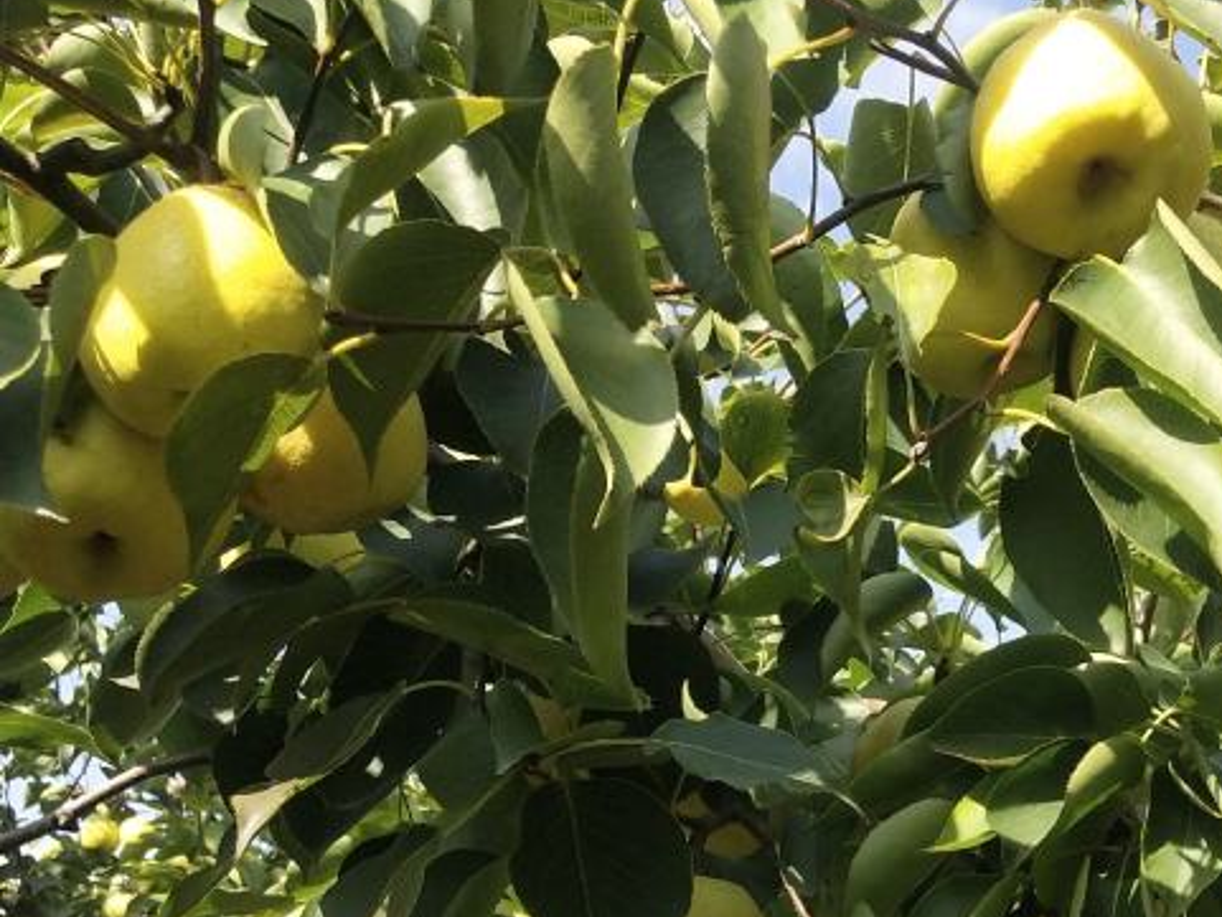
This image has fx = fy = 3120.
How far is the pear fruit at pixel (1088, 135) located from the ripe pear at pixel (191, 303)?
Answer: Around 26.7 centimeters.
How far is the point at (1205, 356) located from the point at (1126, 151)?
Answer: Around 8.1 centimeters.
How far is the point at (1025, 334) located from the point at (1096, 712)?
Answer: Around 12.3 centimeters.
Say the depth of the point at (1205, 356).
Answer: Around 89.4 centimeters.
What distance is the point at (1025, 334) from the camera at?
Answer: Around 97.7 centimeters.
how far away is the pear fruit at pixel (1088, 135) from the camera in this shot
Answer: Around 92.6 centimeters.
